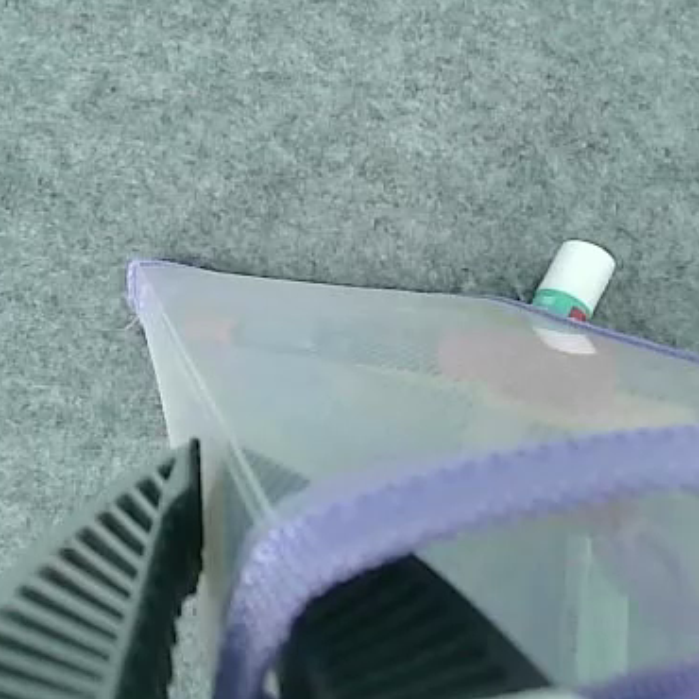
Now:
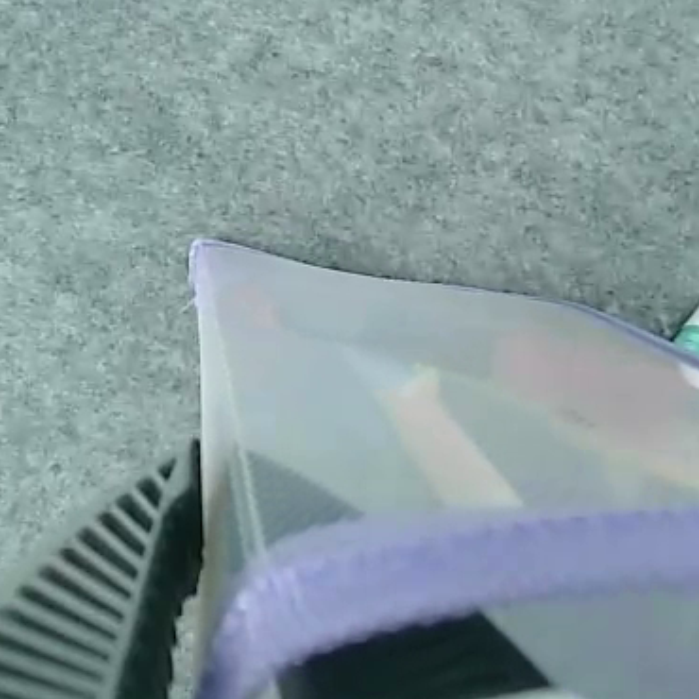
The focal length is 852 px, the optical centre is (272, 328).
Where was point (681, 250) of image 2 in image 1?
[525, 220]
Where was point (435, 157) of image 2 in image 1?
[281, 166]
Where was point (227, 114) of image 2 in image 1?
[75, 152]
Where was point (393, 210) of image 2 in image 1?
[248, 221]
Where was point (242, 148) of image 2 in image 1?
[94, 182]
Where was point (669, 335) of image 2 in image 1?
[526, 301]
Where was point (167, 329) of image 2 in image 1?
[42, 368]
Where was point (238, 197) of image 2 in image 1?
[96, 230]
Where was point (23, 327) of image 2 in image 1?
out of view
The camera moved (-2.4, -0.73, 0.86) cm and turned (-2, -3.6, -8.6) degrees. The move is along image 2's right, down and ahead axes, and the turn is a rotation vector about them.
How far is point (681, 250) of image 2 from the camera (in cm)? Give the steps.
Same point in image 1: (525, 220)
Lens distortion: small
Corrected for the turn = (525, 220) rotated by (2, 3.6, 8.6) degrees = (602, 231)
Shift in x = 602 − 681 = -79 px
Pixels from centre = 602 − 272 = 330 px
Depth = (focal length × move right − pixels from centre × move ahead) / shift = (852 × (-2.4) − 330 × 0.86) / (-79) = (-2044.8 − 283.8) / (-79) = -2328.6 / (-79) = 29.5 cm
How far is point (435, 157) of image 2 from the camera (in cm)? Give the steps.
Same point in image 1: (281, 166)
Lens distortion: small
Corrected for the turn = (281, 166) rotated by (2, 3.6, 8.6) degrees = (361, 142)
Shift in x = 361 − 435 = -74 px
Pixels from centre = 361 − 272 = 89 px
Depth = (focal length × move right − pixels from centre × move ahead) / shift = (852 × (-2.4) − 89 × 0.86) / (-74) = (-2044.8 − 76.54) / (-74) = -2121.34 / (-74) = 28.7 cm
